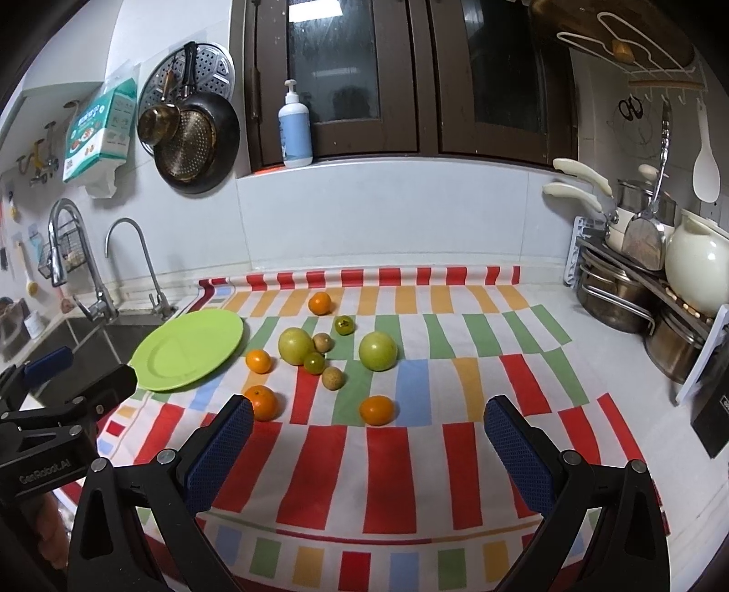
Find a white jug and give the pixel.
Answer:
[695, 264]

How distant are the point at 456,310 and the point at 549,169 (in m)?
0.420

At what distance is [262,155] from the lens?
1.687ft

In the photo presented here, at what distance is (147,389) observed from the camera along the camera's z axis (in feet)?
1.032

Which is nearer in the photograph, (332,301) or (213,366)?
(213,366)

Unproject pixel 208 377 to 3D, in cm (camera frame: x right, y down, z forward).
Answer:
(-22.7, 9.1, 34.6)

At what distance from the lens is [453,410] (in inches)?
11.30

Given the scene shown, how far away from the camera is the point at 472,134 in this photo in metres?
0.469

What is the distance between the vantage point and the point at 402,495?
0.208m

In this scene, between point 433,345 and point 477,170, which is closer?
point 433,345

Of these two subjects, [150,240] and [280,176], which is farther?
[150,240]

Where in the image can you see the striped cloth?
(346, 474)

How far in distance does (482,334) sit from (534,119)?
1.644 ft

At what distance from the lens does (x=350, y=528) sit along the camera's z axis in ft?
0.598

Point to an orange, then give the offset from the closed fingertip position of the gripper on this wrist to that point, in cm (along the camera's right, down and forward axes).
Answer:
[377, 410], offset (0.8, 6.2, 14.3)

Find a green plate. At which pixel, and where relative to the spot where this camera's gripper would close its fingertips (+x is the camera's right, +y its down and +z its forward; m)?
(189, 349), offset (-0.300, 0.023, 0.270)

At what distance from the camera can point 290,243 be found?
0.550m

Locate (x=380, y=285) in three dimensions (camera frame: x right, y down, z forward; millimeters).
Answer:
(25, -56, 561)

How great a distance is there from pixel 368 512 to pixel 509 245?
0.543m

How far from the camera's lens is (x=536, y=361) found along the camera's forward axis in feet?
1.117

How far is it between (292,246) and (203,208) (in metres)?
0.229
